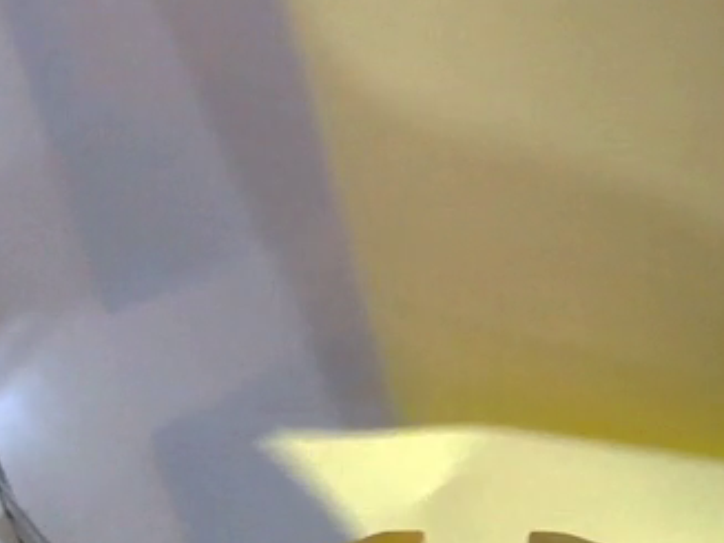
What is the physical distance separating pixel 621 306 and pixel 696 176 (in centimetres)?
2.3

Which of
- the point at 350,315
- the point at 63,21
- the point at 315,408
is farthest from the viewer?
the point at 63,21

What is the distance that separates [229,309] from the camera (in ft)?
0.689

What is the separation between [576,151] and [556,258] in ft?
0.054

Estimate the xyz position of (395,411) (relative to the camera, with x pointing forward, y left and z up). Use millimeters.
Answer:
(167, -7, -27)

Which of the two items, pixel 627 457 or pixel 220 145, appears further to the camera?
pixel 220 145

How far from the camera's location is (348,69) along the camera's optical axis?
0.136 m

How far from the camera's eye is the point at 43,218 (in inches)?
12.15

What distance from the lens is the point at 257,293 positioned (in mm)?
194

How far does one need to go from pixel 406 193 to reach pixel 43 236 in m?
0.215

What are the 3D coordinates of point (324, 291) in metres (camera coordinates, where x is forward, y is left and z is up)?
(0.170, 0.007, -0.004)

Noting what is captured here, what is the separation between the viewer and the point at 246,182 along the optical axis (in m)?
0.177

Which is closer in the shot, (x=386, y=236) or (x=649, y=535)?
(x=649, y=535)

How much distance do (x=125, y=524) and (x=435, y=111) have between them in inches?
12.99

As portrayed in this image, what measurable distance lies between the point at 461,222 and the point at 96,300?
0.198 meters

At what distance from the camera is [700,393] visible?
10.4cm

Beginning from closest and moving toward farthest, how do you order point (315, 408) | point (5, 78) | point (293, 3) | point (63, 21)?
point (293, 3), point (315, 408), point (63, 21), point (5, 78)

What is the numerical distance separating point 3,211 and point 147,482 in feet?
0.381

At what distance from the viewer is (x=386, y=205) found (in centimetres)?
14.2

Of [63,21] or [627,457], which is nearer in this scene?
[627,457]

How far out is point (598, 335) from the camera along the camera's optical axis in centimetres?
11.4

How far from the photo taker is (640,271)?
104mm

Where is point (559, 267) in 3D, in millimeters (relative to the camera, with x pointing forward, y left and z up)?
(115, -27, 1)
